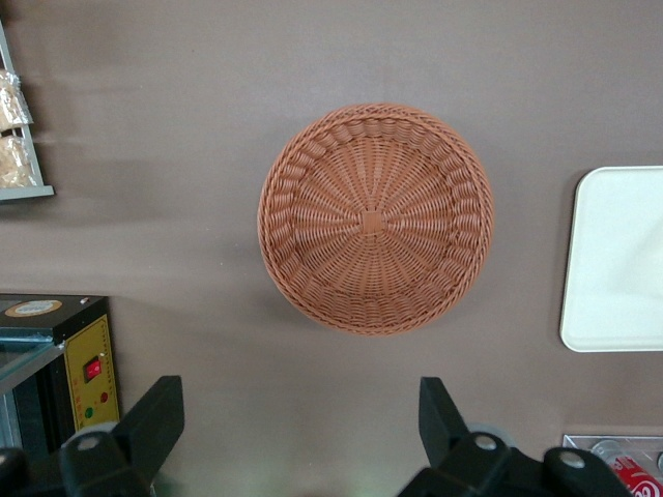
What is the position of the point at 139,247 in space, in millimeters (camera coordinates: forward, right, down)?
(568, -277, -8)

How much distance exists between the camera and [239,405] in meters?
0.624

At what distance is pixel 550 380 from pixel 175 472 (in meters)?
0.613

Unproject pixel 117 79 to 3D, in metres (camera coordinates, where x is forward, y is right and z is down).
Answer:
(0.518, -0.281, -0.227)

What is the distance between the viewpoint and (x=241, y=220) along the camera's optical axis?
1.826 feet

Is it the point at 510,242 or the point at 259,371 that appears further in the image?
the point at 259,371

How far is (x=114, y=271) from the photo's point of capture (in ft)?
1.892

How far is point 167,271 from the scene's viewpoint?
57.6cm

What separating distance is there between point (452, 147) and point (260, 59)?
266mm

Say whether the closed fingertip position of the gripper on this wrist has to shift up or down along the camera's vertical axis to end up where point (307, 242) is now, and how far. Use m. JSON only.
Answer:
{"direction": "up", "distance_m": 0.068}

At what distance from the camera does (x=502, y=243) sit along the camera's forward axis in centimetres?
55.8

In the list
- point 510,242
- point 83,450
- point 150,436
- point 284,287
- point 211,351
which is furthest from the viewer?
point 211,351

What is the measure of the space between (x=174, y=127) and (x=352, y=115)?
242 mm

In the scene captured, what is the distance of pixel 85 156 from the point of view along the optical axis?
0.541 meters

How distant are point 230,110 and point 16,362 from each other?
38.4cm

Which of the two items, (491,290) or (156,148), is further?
(491,290)

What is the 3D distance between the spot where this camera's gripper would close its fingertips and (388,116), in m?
0.377

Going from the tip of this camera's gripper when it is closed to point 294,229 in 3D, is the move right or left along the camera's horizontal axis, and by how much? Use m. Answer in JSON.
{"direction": "left", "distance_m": 0.041}

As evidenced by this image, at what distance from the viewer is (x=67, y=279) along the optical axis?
581 mm

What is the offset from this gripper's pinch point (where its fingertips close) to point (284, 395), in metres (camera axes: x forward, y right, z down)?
(0.455, -0.065, 0.165)

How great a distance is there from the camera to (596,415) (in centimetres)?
61.7

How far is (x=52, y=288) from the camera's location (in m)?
0.584

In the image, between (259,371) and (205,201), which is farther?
(259,371)

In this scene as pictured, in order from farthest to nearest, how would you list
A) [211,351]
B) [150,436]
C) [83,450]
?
[211,351], [150,436], [83,450]

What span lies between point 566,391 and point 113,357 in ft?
2.268

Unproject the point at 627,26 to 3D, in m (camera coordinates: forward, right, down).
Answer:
(0.495, 0.361, -0.281)

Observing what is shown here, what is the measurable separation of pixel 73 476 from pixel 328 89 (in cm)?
50.2
